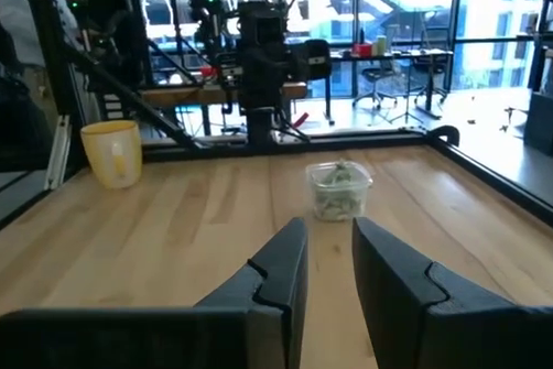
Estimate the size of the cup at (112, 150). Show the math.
Actual size ~ 11.8 cm
Endpoints: (107, 122), (119, 188)
Size in pixels = sqrt((119 - 107)**2 + (188 - 122)**2) = 67 px
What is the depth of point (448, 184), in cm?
58.6
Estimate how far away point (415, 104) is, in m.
4.264
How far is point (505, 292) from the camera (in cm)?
34.2
